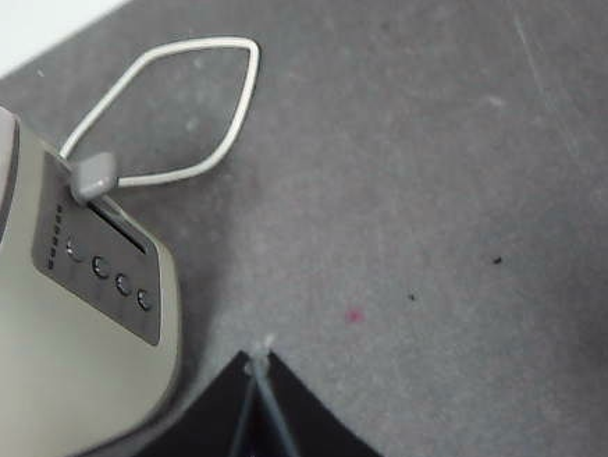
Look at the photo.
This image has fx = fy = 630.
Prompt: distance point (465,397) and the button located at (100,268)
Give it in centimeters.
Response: 21.0 cm.

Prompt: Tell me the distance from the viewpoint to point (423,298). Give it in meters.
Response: 0.373 m.

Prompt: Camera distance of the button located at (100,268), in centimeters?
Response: 34.7 cm.

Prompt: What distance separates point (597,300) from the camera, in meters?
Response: 0.332 m.

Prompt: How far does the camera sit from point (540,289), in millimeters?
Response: 347 mm.

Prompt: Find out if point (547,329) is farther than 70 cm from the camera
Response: No.

